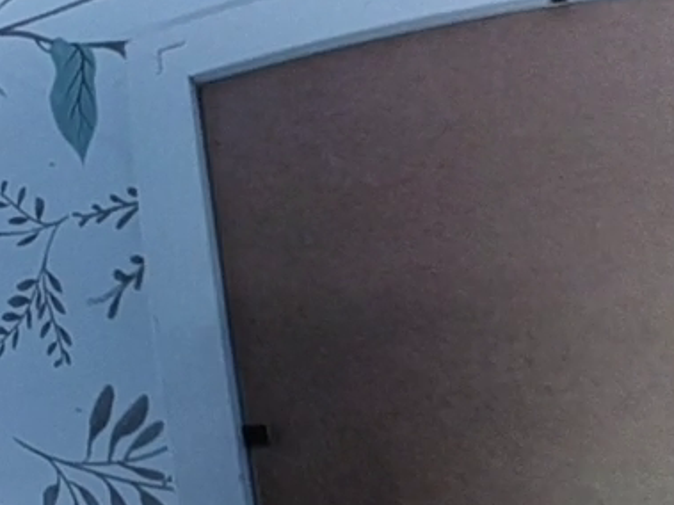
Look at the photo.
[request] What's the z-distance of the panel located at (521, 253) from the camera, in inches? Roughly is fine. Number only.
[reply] 5
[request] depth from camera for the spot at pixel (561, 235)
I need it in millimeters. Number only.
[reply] 119
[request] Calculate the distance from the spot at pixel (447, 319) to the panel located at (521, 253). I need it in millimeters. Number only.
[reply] 20
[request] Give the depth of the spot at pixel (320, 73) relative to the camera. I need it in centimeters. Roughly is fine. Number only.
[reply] 13
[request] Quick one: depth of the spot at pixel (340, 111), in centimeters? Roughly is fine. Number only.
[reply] 13
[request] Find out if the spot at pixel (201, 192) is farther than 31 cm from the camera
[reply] No
